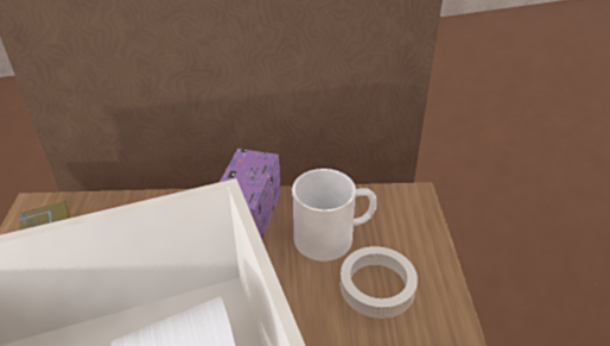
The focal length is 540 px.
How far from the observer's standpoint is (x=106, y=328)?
2.284 feet

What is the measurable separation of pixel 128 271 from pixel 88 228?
9.1cm

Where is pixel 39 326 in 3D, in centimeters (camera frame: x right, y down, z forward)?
(-33.5, 19.3, 68.1)

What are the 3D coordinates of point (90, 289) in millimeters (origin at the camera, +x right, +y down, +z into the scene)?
(-267, 145, 673)

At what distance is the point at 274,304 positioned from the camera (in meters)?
0.523

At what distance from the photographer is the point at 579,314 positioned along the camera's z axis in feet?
5.457

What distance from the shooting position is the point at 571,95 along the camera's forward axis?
101.56 inches

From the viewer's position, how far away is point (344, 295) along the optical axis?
73.0 cm

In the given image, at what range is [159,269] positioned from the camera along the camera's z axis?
0.694 metres

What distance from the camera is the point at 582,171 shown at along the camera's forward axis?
2161 mm

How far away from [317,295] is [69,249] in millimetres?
321

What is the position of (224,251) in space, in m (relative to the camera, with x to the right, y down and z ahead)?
(-0.106, 0.103, 0.717)

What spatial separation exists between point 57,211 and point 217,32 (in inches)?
14.55

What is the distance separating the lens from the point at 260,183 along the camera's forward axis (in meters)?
0.789

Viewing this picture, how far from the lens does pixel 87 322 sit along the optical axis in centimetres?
70.3
